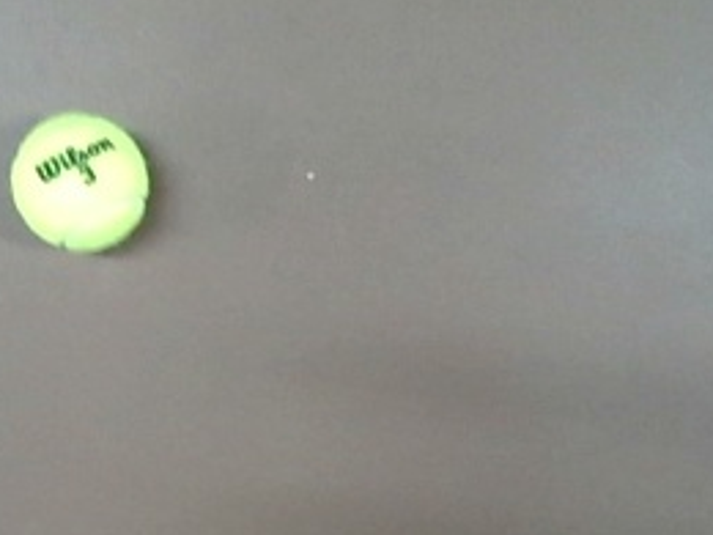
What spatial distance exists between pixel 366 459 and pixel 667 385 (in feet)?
0.596

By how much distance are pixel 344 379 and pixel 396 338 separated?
3.7 centimetres

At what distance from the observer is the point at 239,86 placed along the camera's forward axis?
588 mm

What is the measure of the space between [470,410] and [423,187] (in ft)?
0.424

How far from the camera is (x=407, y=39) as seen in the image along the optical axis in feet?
1.970

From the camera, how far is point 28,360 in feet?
1.895

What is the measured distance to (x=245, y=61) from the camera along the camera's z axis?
1.928 ft

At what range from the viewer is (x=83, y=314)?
22.89 inches

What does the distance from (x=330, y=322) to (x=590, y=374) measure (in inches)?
6.11

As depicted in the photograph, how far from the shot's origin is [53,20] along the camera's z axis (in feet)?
1.874

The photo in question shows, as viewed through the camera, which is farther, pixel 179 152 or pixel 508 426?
pixel 508 426

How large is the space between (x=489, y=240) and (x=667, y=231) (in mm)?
103

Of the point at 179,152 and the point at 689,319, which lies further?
the point at 689,319

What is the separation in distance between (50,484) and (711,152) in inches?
16.41

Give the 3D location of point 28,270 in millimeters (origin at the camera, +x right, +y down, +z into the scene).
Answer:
(-180, 1, 576)

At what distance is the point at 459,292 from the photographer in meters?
0.613

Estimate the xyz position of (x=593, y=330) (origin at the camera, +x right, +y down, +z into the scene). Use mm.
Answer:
(135, 38, 627)

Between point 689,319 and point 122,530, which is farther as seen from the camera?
point 689,319

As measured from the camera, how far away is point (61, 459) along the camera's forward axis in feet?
1.914

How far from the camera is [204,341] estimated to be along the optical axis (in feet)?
1.943

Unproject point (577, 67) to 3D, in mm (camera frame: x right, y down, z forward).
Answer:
(119, -106, 616)
